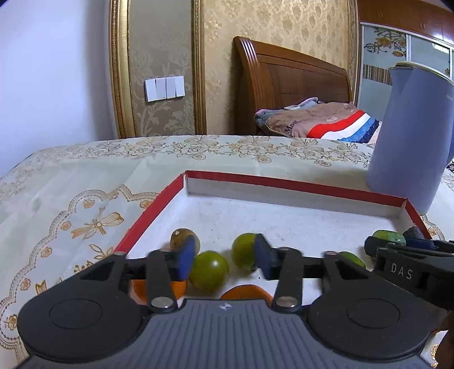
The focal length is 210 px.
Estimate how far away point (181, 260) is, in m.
0.098
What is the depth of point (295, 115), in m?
1.007
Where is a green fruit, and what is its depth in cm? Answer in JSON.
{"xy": [243, 258], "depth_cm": 17.1}
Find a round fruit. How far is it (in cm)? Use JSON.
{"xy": [208, 274], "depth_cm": 14.6}
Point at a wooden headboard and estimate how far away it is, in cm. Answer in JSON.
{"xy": [279, 77], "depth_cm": 111.9}
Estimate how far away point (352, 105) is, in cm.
165.4
